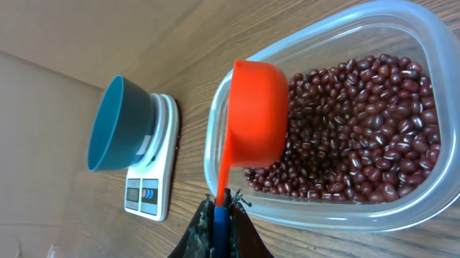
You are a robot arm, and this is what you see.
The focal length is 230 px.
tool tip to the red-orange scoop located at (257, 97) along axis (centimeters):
3.4
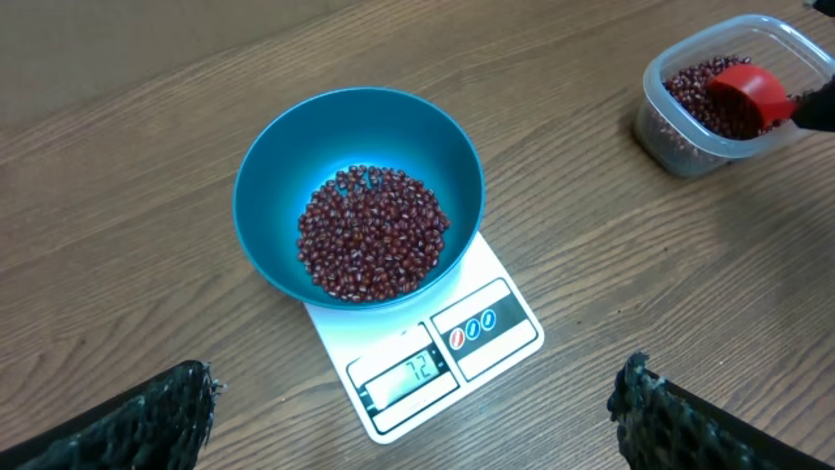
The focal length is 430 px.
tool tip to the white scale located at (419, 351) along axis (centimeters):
17.8
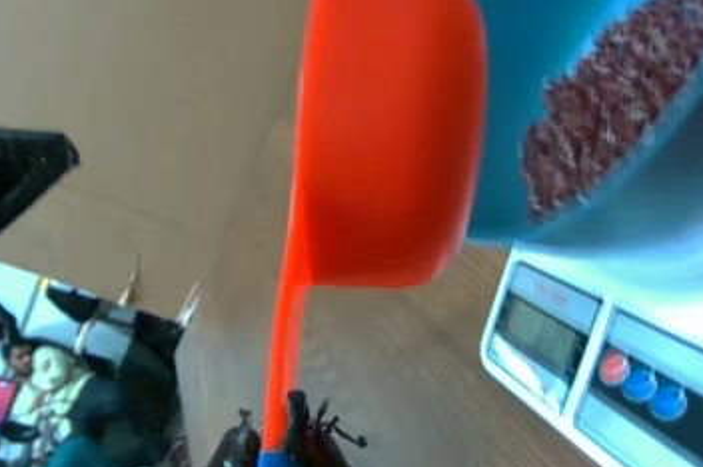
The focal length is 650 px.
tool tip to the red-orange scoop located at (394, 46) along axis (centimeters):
3.0
